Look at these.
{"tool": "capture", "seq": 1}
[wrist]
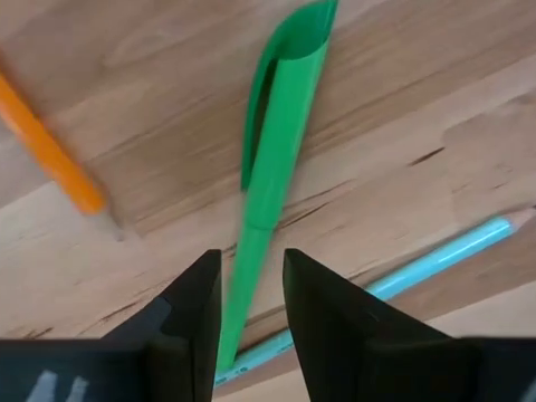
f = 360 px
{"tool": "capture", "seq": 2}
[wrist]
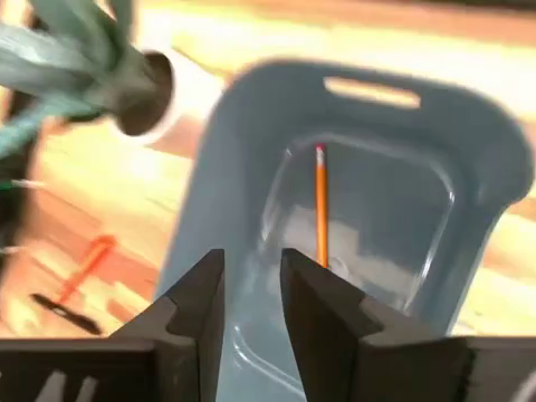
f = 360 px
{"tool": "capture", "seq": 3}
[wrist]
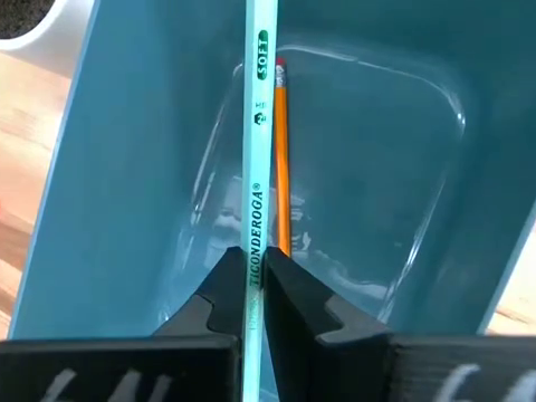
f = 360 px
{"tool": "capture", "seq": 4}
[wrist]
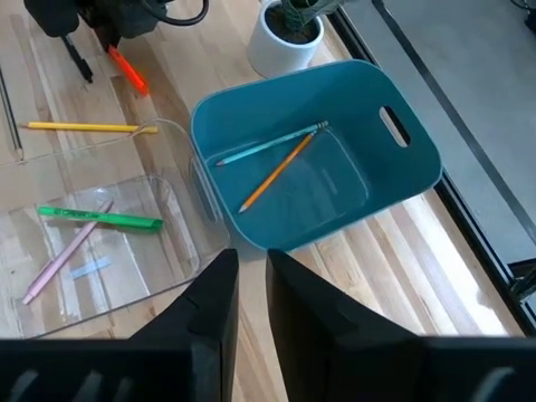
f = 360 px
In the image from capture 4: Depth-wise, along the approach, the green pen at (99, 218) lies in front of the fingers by 29.6 centimetres.
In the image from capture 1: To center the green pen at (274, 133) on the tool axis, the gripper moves 0.4 centimetres right and 3.8 centimetres up.
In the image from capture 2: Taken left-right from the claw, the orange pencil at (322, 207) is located 8.0 centimetres right.
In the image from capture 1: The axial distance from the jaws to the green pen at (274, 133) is 0.6 centimetres.
